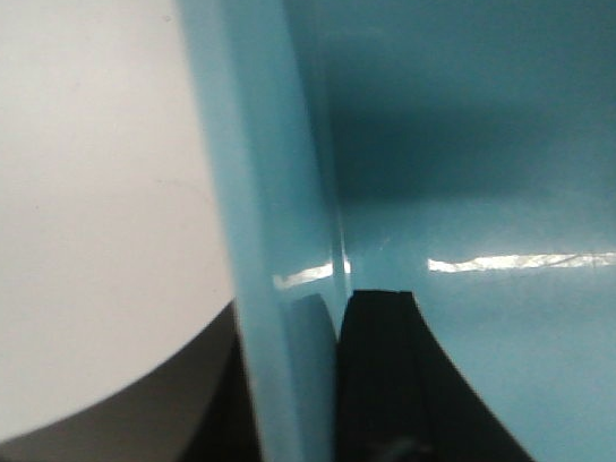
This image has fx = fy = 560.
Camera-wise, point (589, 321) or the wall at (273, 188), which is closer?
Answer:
The wall at (273, 188).
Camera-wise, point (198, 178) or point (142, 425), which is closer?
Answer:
Point (142, 425).
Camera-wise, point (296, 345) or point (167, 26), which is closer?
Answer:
Point (296, 345).
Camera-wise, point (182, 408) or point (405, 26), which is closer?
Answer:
Point (182, 408).
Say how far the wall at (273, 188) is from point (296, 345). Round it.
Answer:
0.06 m.
